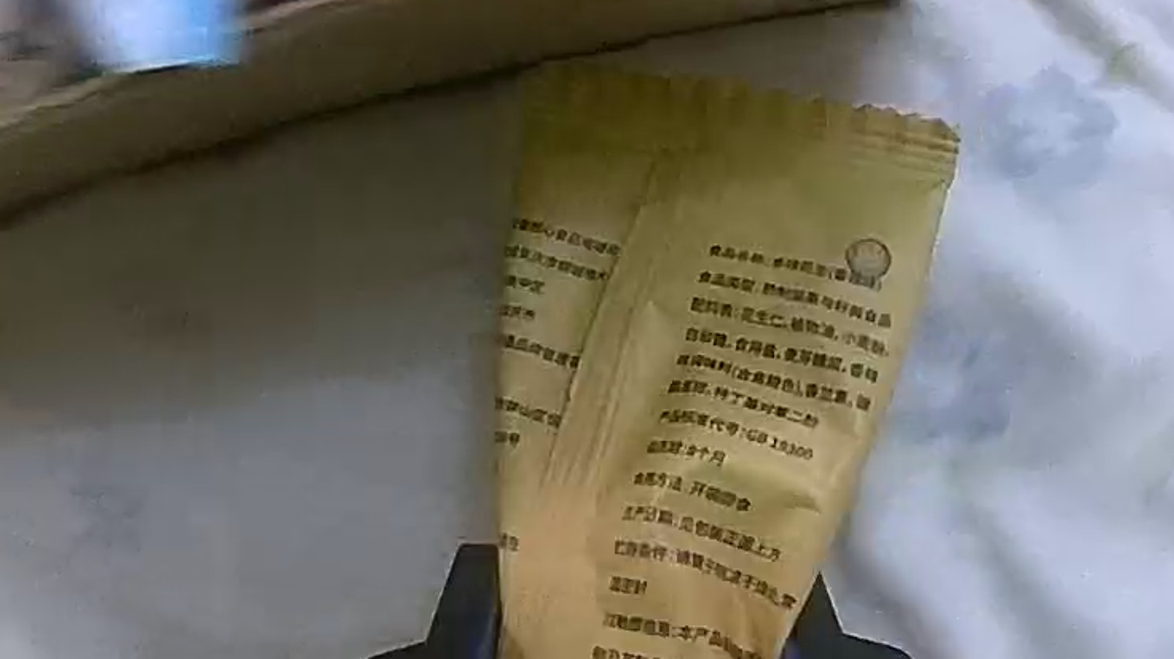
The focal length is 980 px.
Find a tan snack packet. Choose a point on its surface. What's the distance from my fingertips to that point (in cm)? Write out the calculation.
Where the fingertips would meet: pixel (641, 593), depth ≈ 12.9 cm
Tan snack packet: pixel (706, 379), depth ≈ 11.0 cm
Forward = object depth − fingertip depth = 11.0 − 12.9 = -1.9 cm
Right of the fingertips ≈ 0.7 cm
Down from the fingertips ≈ -3.0 cm
Distance = √(forward² + right² + down²) = √((-1.9)² + 0.7² + (-3.0)²) = 3.6 cm
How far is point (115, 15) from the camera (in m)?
0.078
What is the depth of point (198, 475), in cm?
16.5
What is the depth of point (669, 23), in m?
0.142
